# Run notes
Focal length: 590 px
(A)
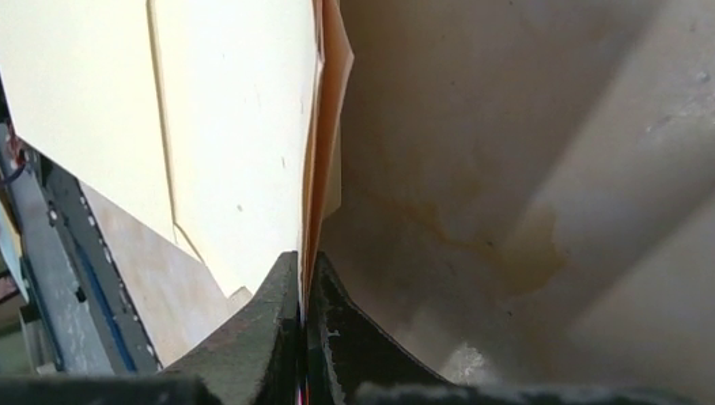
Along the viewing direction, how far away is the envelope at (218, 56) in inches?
About 6.3in from the camera.
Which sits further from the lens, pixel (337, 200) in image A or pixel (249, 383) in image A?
Pixel (337, 200) in image A, it's more distant.
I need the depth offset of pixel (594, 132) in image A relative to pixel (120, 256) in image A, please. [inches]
That's about -10.9in.
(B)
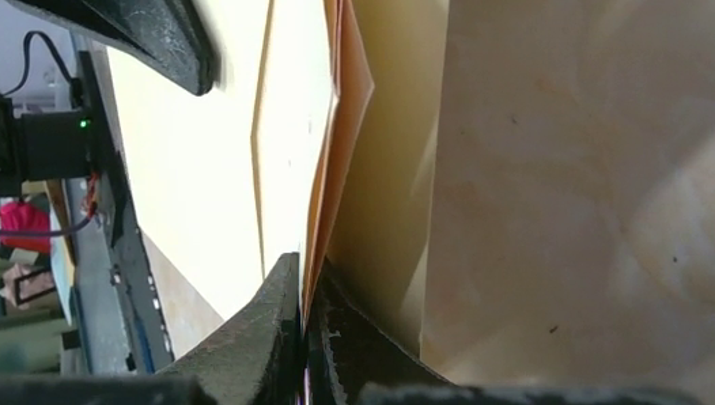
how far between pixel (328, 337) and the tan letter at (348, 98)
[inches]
roughly 1.9in
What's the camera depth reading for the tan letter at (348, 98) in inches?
The depth is 4.6in.
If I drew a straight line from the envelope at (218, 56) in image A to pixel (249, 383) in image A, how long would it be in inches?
Roughly 4.4in.
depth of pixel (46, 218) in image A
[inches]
Looks like 21.3in.
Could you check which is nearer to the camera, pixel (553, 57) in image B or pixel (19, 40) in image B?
Pixel (553, 57) in image B, I think.
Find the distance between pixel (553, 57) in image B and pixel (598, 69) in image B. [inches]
The distance is about 0.4in.
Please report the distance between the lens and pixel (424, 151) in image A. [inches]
Somewhere near 4.7in.
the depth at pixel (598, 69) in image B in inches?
About 3.9in from the camera.
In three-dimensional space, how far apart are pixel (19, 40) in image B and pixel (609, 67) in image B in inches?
Best guess: 33.0in.
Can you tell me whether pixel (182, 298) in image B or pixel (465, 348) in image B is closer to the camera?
Pretty sure it's pixel (465, 348) in image B.
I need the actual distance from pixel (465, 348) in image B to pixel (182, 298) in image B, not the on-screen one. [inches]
9.9in or so.
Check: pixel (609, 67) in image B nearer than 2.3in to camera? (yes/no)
No.
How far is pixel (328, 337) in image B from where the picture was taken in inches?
Depth: 3.6in.
